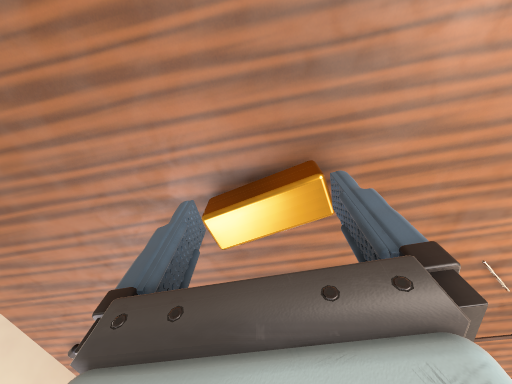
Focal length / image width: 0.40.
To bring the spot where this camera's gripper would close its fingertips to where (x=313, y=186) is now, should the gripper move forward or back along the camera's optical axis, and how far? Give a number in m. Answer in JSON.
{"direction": "forward", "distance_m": 0.044}

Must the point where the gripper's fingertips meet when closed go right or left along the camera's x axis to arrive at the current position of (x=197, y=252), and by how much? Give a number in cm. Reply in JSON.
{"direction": "left", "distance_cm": 4.2}

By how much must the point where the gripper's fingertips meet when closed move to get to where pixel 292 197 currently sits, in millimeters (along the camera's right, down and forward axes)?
(29, -3, 50)

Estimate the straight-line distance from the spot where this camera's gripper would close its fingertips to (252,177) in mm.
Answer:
94

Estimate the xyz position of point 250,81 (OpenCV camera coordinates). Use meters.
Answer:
(-0.005, -0.102, 0.199)

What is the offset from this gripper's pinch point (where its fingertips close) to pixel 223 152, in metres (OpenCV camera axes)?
(-0.040, -0.051, 0.077)

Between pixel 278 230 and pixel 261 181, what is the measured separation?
0.055 meters

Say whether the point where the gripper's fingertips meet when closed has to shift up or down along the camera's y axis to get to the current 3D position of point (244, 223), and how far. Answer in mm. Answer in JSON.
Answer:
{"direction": "down", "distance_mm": 24}

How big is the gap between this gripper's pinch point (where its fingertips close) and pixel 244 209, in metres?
0.060

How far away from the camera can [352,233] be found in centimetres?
11.6

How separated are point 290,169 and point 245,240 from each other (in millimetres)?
89

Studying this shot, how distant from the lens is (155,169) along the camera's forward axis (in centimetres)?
24.1

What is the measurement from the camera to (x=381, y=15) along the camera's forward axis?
0.574 feet

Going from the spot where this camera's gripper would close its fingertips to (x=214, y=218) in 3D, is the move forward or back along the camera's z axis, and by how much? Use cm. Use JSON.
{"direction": "forward", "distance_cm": 6.3}

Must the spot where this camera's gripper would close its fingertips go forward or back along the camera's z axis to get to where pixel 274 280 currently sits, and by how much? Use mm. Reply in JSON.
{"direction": "back", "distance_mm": 90}

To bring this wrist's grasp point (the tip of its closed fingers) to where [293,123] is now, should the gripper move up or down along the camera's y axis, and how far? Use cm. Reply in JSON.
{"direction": "up", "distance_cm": 7.7}

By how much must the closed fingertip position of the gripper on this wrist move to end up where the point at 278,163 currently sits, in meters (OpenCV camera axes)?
(0.019, -0.039, 0.082)

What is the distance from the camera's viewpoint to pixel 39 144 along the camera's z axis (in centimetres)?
23.1

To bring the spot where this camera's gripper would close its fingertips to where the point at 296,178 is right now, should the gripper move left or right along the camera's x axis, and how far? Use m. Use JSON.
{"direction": "right", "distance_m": 0.033}

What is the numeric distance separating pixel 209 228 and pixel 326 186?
0.123 meters
